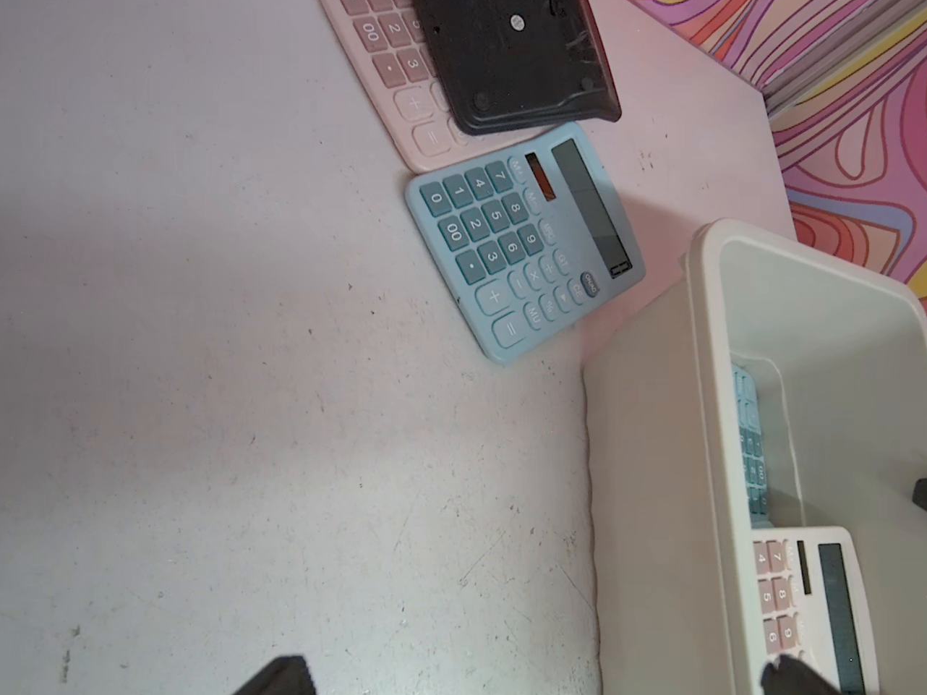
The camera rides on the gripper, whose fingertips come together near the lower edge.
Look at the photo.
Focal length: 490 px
Along the gripper's forward direction, how far do the fingertips have left to the blue calculator at (x=523, y=222)? Roughly is fine.
Answer: Approximately 287 mm
Along the gripper's forward direction, how far do the fingertips have left to the pink calculator at (x=373, y=19)? Roughly is fine.
Answer: Approximately 319 mm
Along the gripper's forward direction, how far do the fingertips have left to the storage box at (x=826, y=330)? Roughly is fine.
Answer: Approximately 293 mm
How far do I need to slide sideways to line up with the storage box? Roughly is fine.
Answer: Right 225 mm
